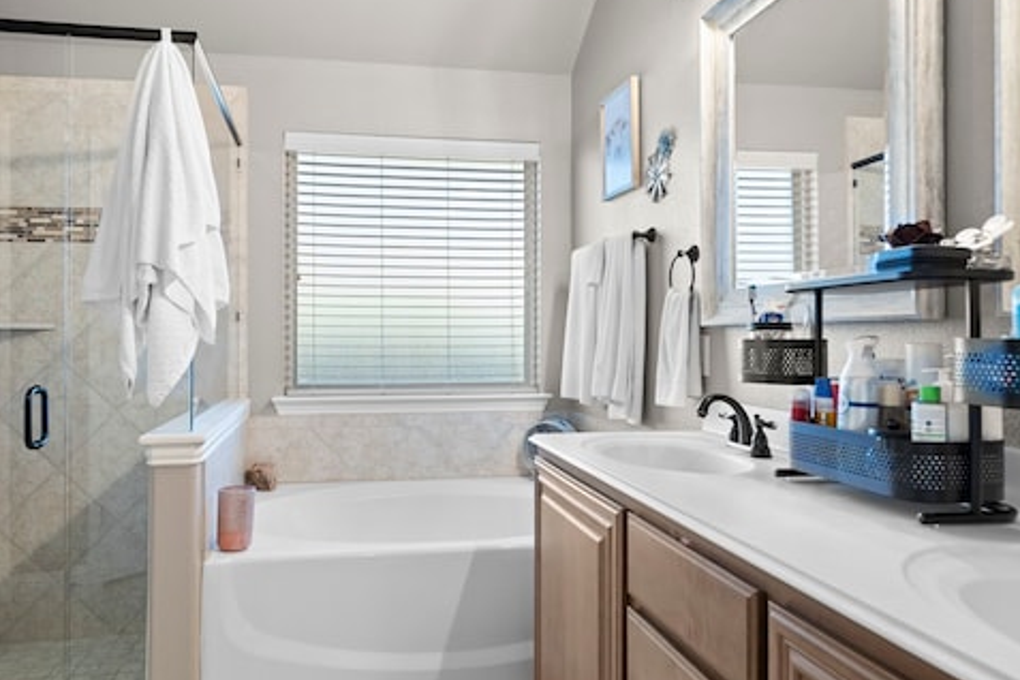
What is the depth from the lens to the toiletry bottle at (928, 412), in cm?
99.7
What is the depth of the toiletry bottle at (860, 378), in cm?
114.9
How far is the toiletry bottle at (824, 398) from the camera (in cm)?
128.0
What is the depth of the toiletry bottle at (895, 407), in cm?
108.9
